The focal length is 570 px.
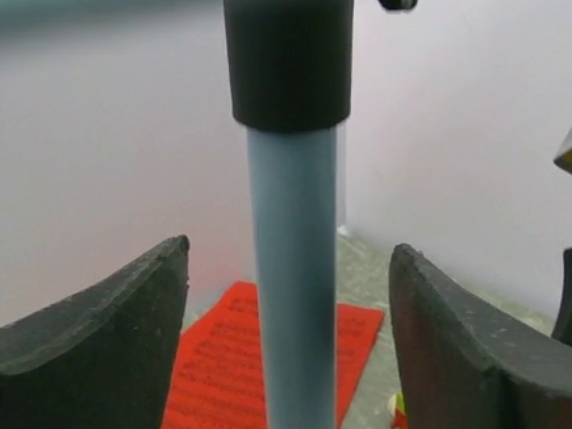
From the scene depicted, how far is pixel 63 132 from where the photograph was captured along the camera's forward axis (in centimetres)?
55.5

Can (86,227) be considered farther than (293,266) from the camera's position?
Yes

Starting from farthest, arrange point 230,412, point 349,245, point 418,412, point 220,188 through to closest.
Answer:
point 349,245, point 220,188, point 230,412, point 418,412

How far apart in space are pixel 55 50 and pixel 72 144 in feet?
0.299

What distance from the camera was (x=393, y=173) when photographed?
2.733 feet

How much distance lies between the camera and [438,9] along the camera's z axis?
0.691 m

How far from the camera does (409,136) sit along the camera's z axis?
79.0cm

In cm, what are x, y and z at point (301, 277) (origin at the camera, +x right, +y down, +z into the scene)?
(0.4, 1.4, 13.3)

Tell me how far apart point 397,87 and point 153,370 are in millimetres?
711

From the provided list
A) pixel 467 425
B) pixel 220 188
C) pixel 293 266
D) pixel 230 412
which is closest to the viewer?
pixel 467 425

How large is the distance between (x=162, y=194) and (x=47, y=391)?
60.0 cm

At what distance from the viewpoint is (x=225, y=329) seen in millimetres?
704

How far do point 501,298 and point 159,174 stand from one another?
1.535 feet

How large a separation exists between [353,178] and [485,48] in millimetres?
298

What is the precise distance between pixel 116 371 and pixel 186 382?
0.557 meters

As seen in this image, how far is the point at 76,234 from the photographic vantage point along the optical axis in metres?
0.597

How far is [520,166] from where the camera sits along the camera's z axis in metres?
0.693

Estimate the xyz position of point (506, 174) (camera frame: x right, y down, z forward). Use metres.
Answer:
(0.282, -0.051, 0.710)

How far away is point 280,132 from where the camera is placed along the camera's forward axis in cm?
11.7

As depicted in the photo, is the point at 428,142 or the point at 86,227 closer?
the point at 86,227

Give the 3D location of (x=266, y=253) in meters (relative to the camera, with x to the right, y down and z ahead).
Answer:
(-0.004, 0.009, 0.133)

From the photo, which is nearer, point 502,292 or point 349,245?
point 502,292

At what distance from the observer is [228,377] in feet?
2.071
